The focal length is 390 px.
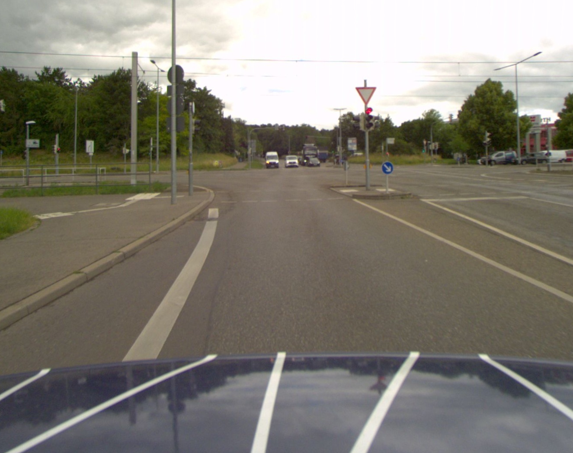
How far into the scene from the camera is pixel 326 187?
1948 cm

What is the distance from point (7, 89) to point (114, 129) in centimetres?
1643

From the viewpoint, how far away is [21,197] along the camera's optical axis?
53.5 feet

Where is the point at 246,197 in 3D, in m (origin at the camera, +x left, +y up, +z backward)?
(1.57, 1.16, -15.30)

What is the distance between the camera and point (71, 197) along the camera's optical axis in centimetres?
1631

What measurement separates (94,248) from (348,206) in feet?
23.6

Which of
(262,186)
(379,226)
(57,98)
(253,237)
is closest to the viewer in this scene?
(253,237)

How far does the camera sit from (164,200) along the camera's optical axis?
1469 cm

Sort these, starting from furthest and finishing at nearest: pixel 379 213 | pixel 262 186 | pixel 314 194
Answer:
pixel 262 186, pixel 314 194, pixel 379 213

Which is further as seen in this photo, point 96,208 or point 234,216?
point 96,208

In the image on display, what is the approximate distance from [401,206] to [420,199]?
157cm

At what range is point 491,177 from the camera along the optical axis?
2428cm

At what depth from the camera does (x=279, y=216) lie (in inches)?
411

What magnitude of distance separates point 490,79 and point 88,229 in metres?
64.1

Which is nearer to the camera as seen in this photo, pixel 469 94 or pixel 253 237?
pixel 253 237

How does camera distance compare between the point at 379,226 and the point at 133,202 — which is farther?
the point at 133,202

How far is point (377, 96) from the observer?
14.6 m

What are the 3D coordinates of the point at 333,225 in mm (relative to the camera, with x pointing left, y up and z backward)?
(-1043, 70, -9033)

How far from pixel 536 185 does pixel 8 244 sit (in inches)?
720

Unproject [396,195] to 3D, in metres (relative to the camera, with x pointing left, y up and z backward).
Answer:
(-3.91, 1.16, -14.08)

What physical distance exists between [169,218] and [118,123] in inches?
2316

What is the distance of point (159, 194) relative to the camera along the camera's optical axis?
59.8 feet

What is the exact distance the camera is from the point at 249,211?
1157 centimetres
